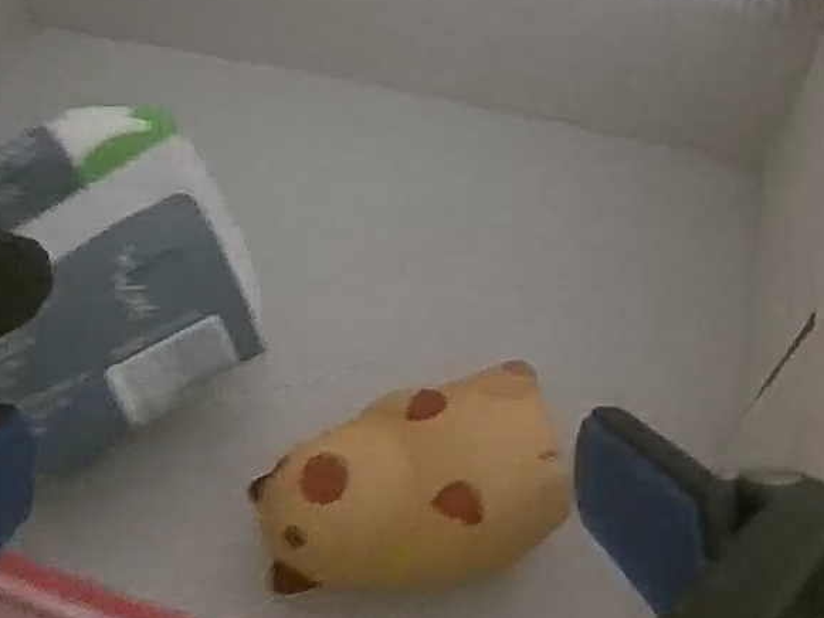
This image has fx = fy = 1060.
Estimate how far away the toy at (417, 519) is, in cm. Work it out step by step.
Physical size ≈ 4.8 cm
Edge pixels: (384, 395), (437, 590)
Size in pixels = sqrt((437 - 384)^2 + (590 - 395)^2) = 202 px
Depth = focal length * physical size / size in pixels = 1060 * 4.8 / 202 = 25.2 cm
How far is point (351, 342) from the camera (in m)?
0.309
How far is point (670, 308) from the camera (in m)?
0.307
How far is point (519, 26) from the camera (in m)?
0.322
